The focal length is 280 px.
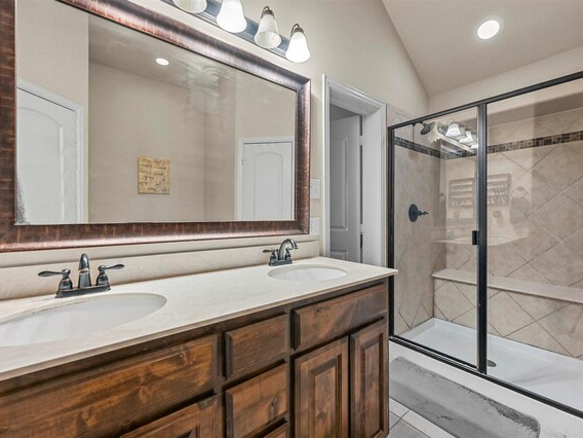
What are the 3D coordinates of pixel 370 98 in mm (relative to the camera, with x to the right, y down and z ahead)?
(591, -911, 2139)

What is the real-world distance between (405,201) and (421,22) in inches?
55.8

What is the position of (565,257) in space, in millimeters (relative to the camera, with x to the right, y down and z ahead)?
(2114, 298, 2233)

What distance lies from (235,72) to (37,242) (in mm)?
1123

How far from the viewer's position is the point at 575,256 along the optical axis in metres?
2.18

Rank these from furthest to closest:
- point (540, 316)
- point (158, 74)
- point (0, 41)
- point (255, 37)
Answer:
point (540, 316) > point (255, 37) > point (158, 74) > point (0, 41)

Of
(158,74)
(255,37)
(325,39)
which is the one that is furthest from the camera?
(325,39)

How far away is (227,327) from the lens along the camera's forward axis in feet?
2.60

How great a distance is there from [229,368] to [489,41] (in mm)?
2857

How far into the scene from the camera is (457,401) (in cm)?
174

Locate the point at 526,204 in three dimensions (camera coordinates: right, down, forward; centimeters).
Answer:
(194, -12, 238)

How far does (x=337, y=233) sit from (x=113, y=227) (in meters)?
1.76

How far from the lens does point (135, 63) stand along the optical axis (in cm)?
114

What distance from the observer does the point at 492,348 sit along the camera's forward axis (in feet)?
7.54

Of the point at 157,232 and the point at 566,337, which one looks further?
the point at 566,337

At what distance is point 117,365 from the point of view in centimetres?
61

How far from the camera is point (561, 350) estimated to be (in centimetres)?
216

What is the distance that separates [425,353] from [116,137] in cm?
237

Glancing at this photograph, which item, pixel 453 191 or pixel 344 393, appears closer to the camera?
pixel 344 393

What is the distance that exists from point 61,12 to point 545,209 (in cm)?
321

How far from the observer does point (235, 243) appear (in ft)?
4.65

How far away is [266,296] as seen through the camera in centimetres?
93

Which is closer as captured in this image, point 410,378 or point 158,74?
point 158,74
